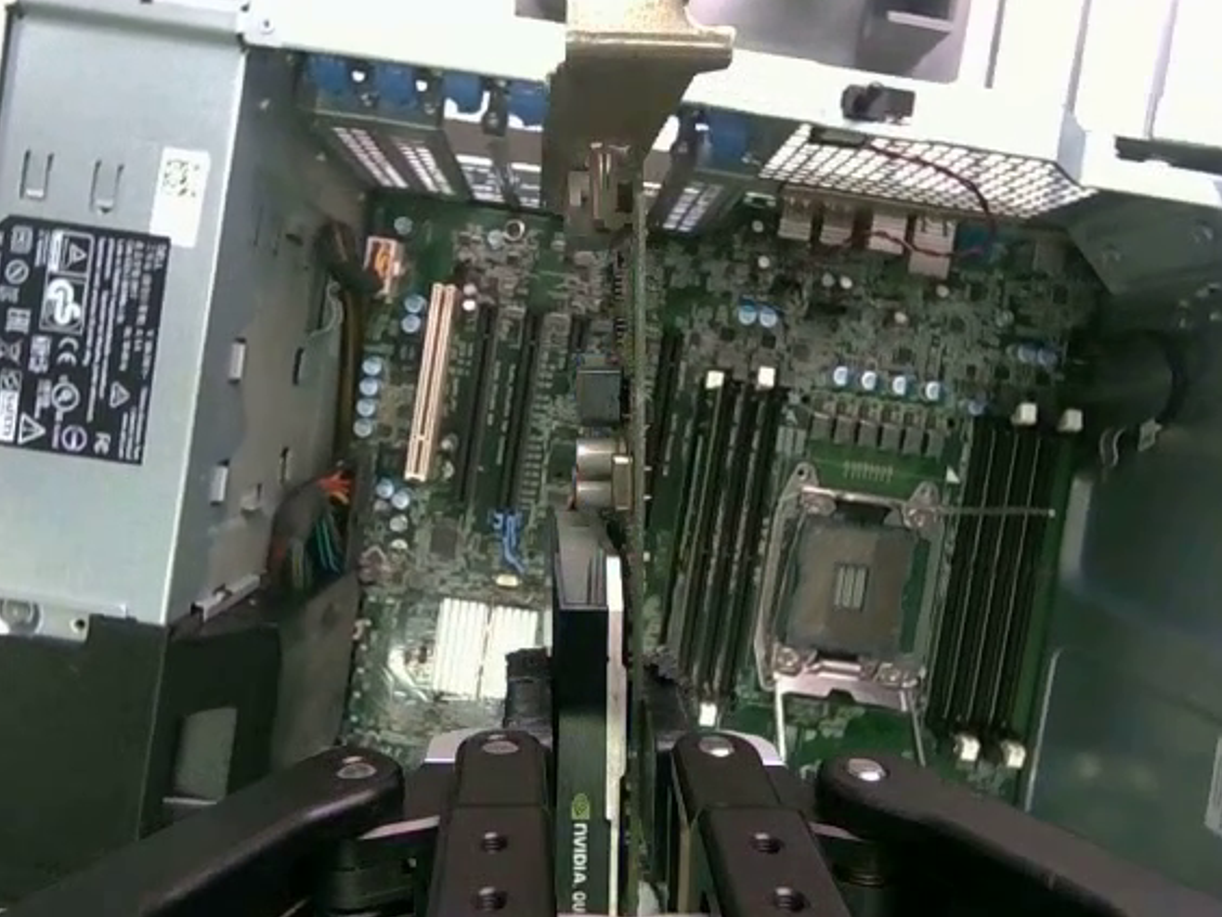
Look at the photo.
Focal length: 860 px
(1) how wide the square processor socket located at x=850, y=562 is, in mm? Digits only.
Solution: 53
